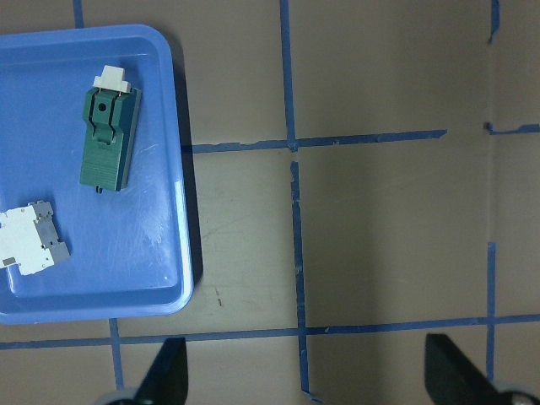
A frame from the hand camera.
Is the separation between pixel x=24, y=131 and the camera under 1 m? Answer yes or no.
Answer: yes
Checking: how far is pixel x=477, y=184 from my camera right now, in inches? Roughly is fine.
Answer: Approximately 19 in.
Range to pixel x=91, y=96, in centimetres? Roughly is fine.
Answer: About 42 cm from the camera.
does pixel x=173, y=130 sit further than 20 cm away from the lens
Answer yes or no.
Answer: yes
